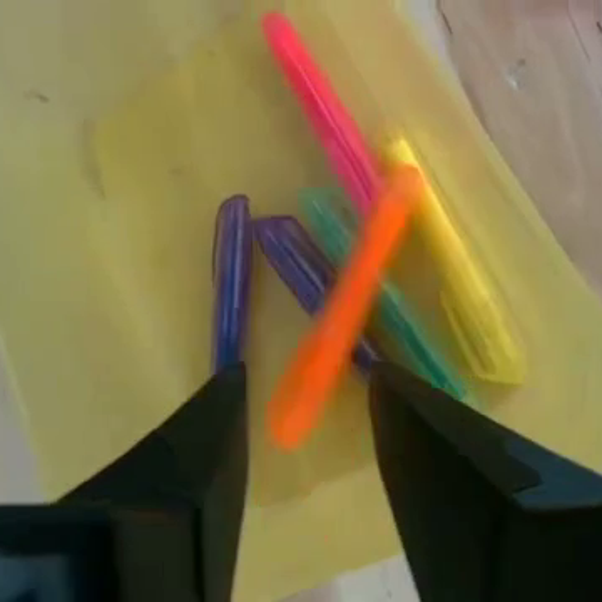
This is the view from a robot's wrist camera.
the orange marker at 341,305 from gripper fingertips = 5 centimetres
